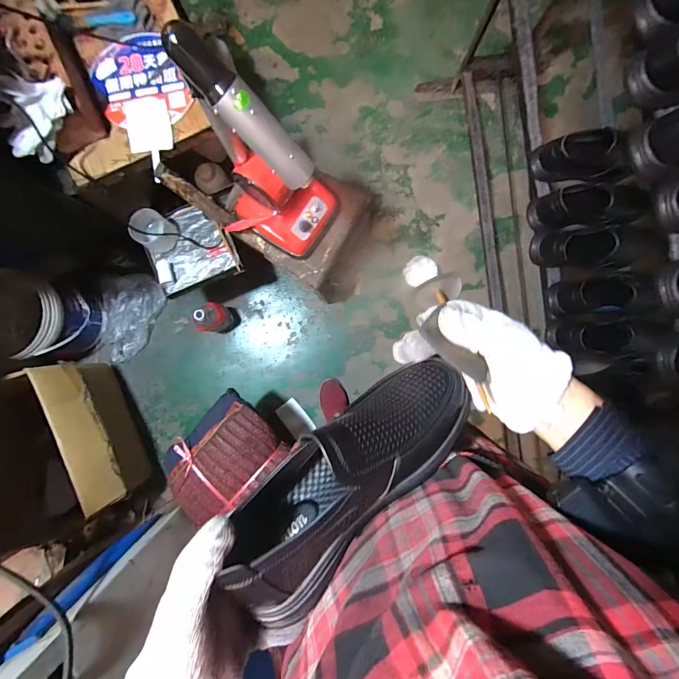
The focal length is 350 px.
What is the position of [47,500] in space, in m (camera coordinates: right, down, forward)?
(-0.937, 0.516, 1.113)

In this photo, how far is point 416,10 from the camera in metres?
1.390

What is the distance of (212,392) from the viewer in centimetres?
125.5

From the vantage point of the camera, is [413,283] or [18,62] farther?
[18,62]

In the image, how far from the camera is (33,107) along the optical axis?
2.198 ft

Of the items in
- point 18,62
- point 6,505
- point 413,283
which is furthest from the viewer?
point 6,505

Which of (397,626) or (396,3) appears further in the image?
(396,3)

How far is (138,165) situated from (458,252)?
1.062 metres

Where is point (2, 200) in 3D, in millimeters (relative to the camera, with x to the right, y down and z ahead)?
(-878, -362, 905)

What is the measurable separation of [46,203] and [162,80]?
0.504 meters

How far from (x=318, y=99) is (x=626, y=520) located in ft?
5.137

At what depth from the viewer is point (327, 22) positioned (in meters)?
1.418

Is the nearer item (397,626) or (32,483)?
(397,626)

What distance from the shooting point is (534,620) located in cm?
16.8

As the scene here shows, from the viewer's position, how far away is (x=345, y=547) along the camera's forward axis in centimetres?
28.3

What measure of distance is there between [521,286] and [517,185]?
372mm

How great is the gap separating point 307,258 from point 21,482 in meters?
1.130

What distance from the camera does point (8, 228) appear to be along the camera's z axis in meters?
0.961

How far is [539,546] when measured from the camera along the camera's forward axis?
0.641ft

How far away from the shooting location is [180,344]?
1.313 meters

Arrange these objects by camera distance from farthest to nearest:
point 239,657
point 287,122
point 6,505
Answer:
point 287,122
point 6,505
point 239,657

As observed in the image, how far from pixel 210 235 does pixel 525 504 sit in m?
1.006

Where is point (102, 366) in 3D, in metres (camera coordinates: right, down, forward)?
(-0.847, 0.095, 1.237)
